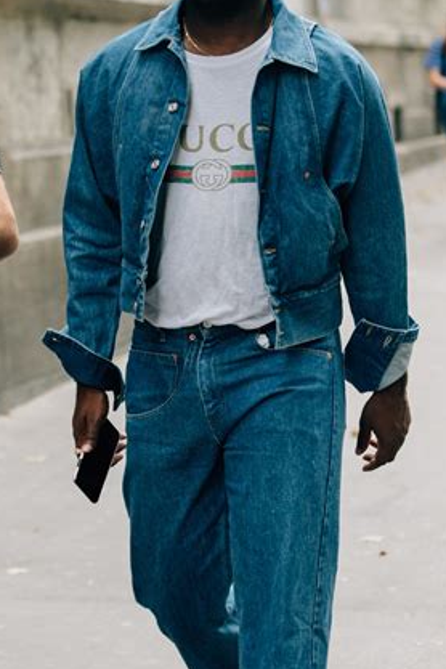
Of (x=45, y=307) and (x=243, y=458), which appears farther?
(x=45, y=307)

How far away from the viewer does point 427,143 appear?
38.0m

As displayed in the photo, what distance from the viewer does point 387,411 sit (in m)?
6.42

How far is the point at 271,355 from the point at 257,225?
10.2 inches

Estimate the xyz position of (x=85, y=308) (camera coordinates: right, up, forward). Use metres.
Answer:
(-0.27, 0.05, 6.35)

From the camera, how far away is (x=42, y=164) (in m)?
16.8

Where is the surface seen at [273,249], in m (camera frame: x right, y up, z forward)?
(0.10, 0.16, 5.99)

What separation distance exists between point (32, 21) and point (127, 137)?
1067 cm

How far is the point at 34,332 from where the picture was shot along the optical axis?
16.2 metres

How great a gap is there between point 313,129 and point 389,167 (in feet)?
0.87

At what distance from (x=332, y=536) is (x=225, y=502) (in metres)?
0.25

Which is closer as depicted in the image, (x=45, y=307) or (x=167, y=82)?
(x=167, y=82)

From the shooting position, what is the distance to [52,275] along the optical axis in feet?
54.7

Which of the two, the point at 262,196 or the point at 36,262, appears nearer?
the point at 262,196

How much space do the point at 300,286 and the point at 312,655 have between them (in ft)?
2.35

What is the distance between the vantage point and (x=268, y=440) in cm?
609

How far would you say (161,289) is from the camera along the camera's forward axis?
616cm

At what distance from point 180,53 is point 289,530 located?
36.8 inches

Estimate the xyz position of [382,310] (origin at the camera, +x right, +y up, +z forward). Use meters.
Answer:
(0.32, 0.05, 6.31)

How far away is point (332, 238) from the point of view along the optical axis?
242 inches

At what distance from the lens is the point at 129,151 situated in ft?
20.1
